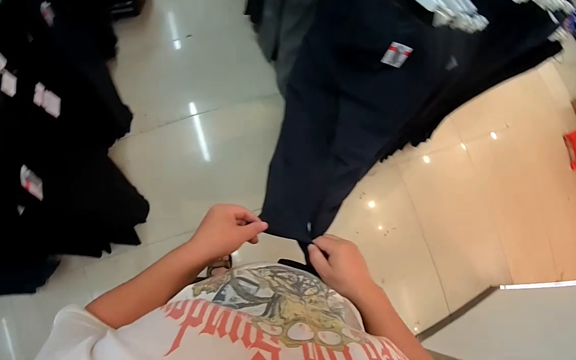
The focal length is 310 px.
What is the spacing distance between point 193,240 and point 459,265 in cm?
171.5

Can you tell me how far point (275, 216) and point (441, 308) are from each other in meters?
1.445

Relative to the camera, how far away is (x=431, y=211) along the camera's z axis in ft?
5.607

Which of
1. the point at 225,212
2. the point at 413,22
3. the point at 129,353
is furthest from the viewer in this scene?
the point at 413,22

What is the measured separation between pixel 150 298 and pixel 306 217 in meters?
0.343

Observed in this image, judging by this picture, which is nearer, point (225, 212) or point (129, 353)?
point (129, 353)

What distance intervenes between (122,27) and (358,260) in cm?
225.7

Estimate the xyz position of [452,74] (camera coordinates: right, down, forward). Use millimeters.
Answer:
(460, -302, 751)

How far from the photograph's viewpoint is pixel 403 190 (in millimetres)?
1711

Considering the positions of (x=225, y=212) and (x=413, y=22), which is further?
(x=413, y=22)

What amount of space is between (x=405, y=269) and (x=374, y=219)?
330mm

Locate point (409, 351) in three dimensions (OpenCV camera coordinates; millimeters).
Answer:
(196, 269, 413)

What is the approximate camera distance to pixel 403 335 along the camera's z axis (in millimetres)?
432

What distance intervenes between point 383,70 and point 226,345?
0.761m

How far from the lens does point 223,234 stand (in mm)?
465

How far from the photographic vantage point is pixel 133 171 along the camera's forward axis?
4.905ft

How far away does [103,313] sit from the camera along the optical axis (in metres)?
0.346

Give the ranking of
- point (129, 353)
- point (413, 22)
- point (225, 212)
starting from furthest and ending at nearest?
point (413, 22) → point (225, 212) → point (129, 353)

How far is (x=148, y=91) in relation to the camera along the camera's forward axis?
1655 millimetres

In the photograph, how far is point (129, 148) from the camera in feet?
5.106

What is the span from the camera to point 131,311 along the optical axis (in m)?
0.365

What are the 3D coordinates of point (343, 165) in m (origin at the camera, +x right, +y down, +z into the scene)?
(0.145, -0.039, 0.807)
